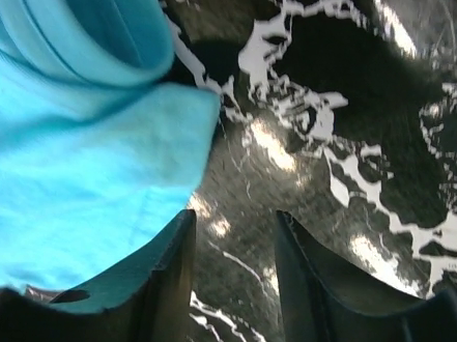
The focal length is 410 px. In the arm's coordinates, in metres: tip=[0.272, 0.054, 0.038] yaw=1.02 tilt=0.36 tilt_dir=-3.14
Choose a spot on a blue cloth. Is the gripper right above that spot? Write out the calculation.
Blue cloth: pixel (51, 159)
Going straight down, the gripper lands at: (248, 176)
Error right in the picture ≈ -0.068 m
Error up in the picture ≈ 0.021 m
Picture right, in the arm's axes = (cos(yaw), sin(yaw)) = (cos(1.02), sin(1.02)) = (0.523, 0.852)
Picture up, in the arm's axes = (-sin(yaw), cos(yaw)) = (-0.852, 0.523)
Move = error right × picture right + error up × picture up = -0.068 × (0.523, 0.852) + 0.021 × (-0.852, 0.523) = (-0.053, -0.047) m
Goal = tip + move = (0.272, 0.054) + (-0.053, -0.047) = (0.219, 0.007) m
Length of the move = √((-0.053)² + (-0.047)²) = 0.071 m
Lined up (within 0.02 m)? 0.071 ≥ 0.02, so no
